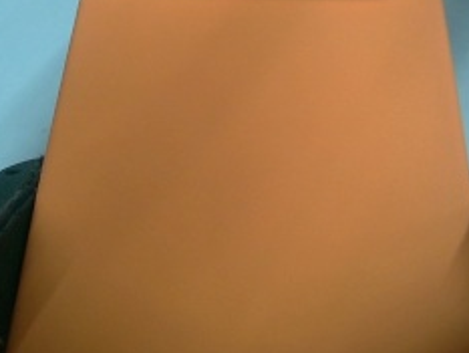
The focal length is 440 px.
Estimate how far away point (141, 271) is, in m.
0.065
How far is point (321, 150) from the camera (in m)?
0.070
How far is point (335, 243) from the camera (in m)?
0.065
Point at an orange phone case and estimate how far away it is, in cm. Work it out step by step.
Pixel: (254, 253)
Opposite edges: (47, 153), (465, 153)
Span in the image = 465 - 47 = 418 px
True span ≈ 6.8 cm
Depth = focal length · true span / span in the image = 440 · 6.8 / 418 = 7.2 cm
